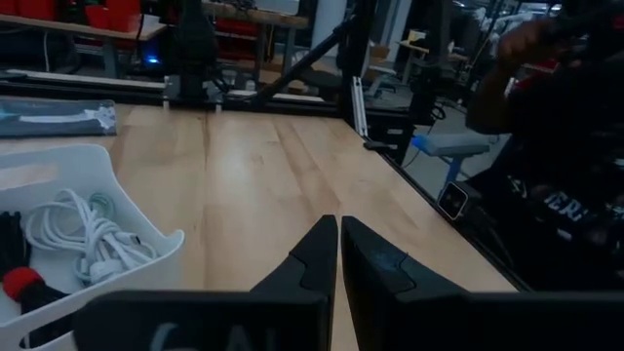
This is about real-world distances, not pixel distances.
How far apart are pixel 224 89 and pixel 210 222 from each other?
0.484m

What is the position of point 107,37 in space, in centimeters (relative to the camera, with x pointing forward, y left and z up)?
(193.3, 127.9, 87.4)

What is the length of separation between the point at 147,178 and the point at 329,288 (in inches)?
17.28

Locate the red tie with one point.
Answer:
[20, 286]

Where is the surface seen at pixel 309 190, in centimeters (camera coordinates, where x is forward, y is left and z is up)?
(48.5, 0.7, -1.8)

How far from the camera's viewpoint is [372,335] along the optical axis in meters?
0.074

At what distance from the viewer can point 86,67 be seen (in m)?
2.965

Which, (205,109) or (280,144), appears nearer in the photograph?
(280,144)

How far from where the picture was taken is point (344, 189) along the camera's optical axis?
1.666ft

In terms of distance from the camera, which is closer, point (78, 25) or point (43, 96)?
point (43, 96)

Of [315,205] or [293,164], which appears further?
[293,164]

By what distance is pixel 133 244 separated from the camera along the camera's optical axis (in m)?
0.250

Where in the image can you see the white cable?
[84,239]

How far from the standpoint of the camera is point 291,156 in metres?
0.580

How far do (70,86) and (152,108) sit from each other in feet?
0.564

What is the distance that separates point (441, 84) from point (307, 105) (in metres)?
0.351

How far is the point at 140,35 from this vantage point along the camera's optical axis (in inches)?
80.04

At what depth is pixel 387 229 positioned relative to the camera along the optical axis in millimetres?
433

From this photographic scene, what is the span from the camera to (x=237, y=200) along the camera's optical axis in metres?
0.427
